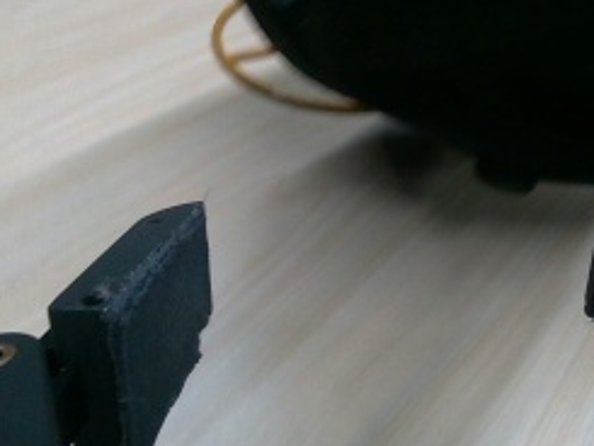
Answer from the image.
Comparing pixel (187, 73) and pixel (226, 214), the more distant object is pixel (187, 73).
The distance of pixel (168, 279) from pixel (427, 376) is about 139 mm.
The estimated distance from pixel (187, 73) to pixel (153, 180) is 91 mm.
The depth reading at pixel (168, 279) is 83 mm.
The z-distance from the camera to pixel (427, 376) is 194 mm.
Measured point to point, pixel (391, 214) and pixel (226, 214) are 77 mm apart.
